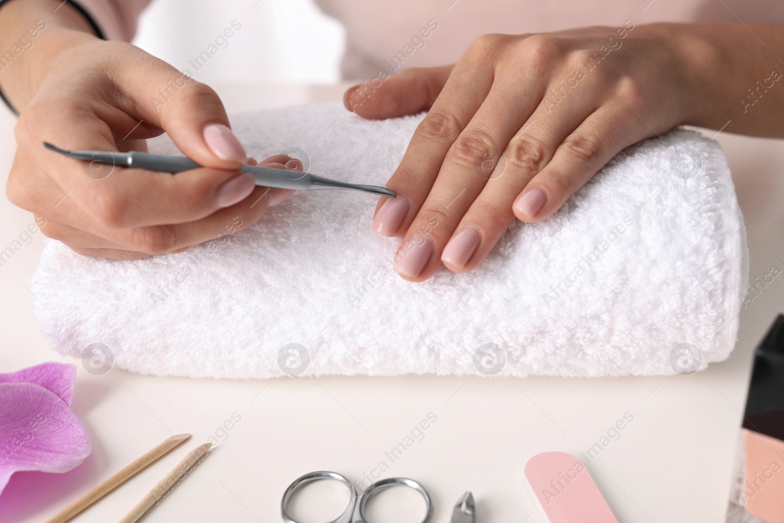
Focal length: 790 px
Q1. Give an estimate of the overall length of the rolled white towel. Give it in millimetres. Number only.
A1. 302

Q2. What is the longest dimension of the cuticle pusher tool? Give it in millimetres. Number only.
A2. 133

Q3. The rolled white towel is how far from the camera? Give it in millimetres. Number only.
A3. 334

